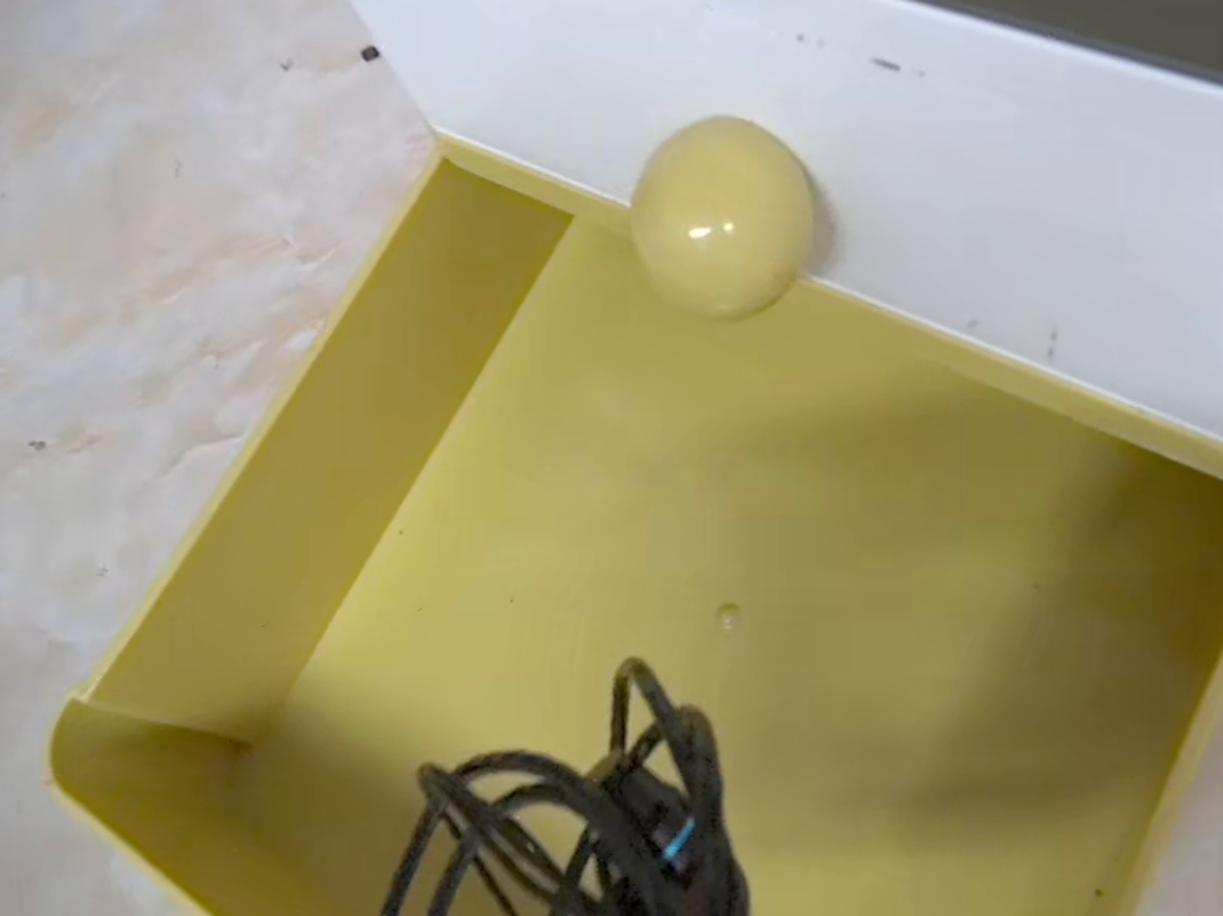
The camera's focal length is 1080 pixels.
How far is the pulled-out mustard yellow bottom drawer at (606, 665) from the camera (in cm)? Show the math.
Actual size ≈ 20.8 cm
Edge pixels: (222, 494), (1132, 899)
Size in the image = sqrt((1132 - 222)^2 + (899 - 494)^2) = 996 px
Distance from the camera = focal length * actual size / size in the image = 1080 * 20.8 / 996 = 22.6 cm
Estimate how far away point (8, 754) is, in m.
0.291
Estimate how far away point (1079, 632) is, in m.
0.235
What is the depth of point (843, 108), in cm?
14.8
